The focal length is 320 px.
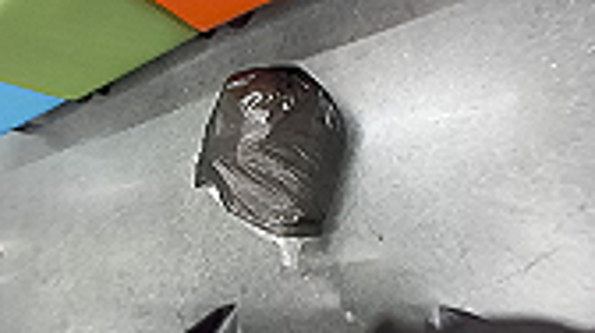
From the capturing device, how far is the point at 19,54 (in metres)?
0.841

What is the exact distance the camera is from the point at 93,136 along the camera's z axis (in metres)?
1.214

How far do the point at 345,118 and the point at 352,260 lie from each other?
31.1 cm

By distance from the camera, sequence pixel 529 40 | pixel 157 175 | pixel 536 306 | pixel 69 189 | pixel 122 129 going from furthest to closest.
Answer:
pixel 69 189, pixel 122 129, pixel 157 175, pixel 529 40, pixel 536 306

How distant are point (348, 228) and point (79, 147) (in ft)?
3.718

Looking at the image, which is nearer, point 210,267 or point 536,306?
point 536,306

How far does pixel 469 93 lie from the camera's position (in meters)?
0.612

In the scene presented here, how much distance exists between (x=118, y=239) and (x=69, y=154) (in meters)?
0.489

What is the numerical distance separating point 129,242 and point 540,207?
42.64 inches

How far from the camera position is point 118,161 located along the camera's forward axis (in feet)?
3.656

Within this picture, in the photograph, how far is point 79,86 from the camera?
1.019m

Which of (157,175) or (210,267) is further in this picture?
(157,175)

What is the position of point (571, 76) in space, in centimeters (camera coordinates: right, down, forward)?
(46.4, -15.3, 53.8)

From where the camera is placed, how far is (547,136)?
0.545 meters

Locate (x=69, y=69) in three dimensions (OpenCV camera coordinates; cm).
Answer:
(-65.4, -28.1, 91.7)

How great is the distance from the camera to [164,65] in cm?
106.1

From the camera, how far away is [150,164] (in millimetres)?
1028

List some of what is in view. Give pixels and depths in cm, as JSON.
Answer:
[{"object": "trash bag", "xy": [274, 154], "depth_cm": 58.4}]
